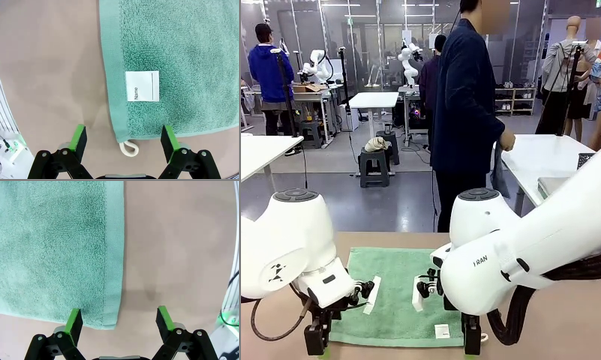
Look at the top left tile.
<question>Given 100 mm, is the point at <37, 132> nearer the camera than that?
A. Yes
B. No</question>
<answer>B</answer>
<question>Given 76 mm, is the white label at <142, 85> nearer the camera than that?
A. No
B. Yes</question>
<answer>A</answer>
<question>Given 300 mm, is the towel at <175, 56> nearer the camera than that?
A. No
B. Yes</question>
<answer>B</answer>
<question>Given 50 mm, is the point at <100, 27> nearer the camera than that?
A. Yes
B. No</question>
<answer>B</answer>
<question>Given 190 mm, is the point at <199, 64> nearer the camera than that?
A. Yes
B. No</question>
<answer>A</answer>
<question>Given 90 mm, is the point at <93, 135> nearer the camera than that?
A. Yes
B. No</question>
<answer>B</answer>
